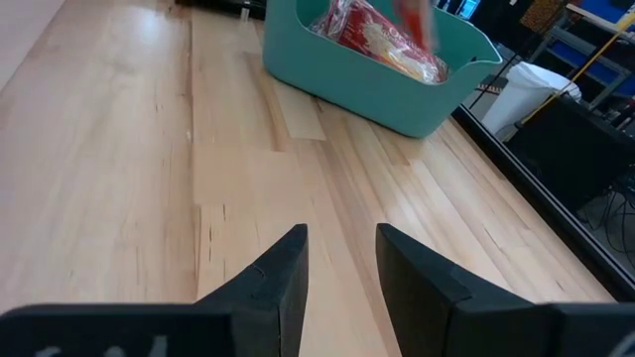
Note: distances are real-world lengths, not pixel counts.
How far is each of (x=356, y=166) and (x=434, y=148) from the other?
141 mm

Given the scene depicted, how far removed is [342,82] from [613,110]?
2.939m

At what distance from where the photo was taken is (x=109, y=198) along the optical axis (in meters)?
0.208

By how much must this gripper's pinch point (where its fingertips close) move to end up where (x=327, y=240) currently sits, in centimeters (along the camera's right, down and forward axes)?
(-0.1, 2.7, 13.6)

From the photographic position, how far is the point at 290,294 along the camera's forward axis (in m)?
0.072

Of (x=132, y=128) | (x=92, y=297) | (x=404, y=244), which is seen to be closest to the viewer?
(x=404, y=244)

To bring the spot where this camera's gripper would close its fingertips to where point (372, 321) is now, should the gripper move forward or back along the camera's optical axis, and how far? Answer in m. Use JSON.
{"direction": "forward", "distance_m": 0.099}

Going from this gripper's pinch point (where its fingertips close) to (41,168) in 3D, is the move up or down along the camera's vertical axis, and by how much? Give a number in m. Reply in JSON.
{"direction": "up", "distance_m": 0.026}

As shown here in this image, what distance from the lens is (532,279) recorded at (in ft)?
0.959

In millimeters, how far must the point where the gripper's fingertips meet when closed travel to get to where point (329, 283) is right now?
121

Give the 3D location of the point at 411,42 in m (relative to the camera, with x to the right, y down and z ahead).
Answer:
(0.110, -0.158, 0.367)

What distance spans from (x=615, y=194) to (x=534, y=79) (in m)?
1.157

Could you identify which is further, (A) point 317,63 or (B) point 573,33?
(B) point 573,33

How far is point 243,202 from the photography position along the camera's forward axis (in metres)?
0.243

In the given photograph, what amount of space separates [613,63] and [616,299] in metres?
2.959

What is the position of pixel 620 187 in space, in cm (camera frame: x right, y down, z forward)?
(195.0, 4.8, 203.4)

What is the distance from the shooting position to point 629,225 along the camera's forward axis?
2.184 meters

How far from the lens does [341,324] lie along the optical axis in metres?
0.200

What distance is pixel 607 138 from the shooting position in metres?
1.732

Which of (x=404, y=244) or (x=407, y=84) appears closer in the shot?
(x=404, y=244)

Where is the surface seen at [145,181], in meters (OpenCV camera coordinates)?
(-0.120, 0.001, 0.227)

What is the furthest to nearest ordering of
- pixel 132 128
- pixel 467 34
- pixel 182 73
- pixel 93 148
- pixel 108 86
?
1. pixel 467 34
2. pixel 182 73
3. pixel 108 86
4. pixel 132 128
5. pixel 93 148

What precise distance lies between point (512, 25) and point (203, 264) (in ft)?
17.591

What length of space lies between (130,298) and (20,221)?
7.9 cm

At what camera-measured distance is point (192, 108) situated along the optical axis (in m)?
0.303

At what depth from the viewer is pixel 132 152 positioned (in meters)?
0.242

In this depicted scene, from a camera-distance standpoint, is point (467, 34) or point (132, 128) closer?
point (132, 128)
